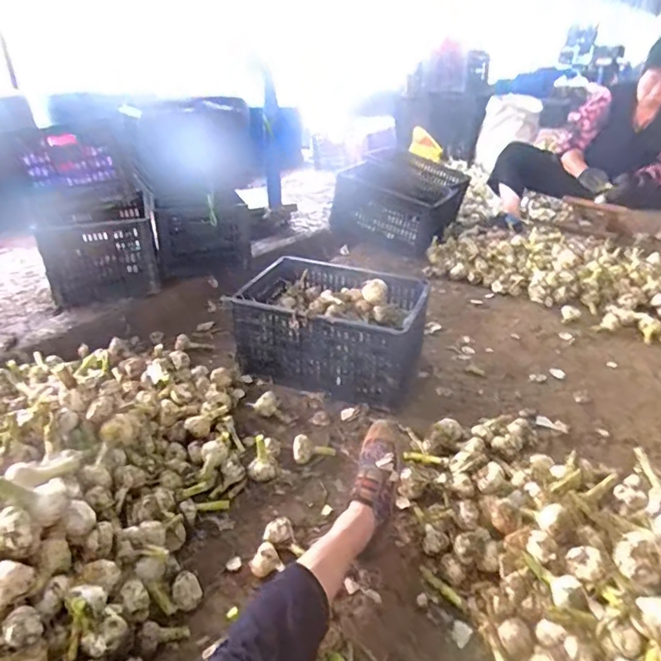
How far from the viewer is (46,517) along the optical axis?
0.69 meters

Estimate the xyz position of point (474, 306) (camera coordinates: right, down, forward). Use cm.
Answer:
(50.3, -8.6, 172.9)

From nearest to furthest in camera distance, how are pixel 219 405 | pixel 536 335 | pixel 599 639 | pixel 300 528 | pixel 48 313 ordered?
pixel 599 639
pixel 300 528
pixel 219 405
pixel 48 313
pixel 536 335

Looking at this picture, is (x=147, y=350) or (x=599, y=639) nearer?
(x=599, y=639)

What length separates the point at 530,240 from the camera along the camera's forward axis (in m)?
2.04

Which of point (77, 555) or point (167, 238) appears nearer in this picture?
point (77, 555)

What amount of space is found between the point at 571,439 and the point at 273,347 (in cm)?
75.7

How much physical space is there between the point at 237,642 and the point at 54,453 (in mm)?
424

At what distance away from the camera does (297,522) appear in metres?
0.93

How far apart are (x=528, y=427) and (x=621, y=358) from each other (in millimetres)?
534

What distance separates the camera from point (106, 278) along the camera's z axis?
1.58 m

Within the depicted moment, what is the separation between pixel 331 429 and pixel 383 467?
0.31 m

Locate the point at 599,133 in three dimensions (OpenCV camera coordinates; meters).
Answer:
(1.285, -0.942, 2.359)

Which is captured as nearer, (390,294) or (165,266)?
(390,294)

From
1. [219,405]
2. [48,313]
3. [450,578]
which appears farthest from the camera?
[48,313]

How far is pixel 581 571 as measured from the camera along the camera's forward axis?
2.341 ft

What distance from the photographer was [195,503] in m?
0.93

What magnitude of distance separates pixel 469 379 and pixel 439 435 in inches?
13.19

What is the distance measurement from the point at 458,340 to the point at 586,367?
36.2 centimetres

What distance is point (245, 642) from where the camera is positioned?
599mm

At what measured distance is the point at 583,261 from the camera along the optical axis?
5.939ft

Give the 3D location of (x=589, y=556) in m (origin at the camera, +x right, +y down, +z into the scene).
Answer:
(0.375, 0.326, 0.713)

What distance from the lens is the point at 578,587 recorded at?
70.6 cm
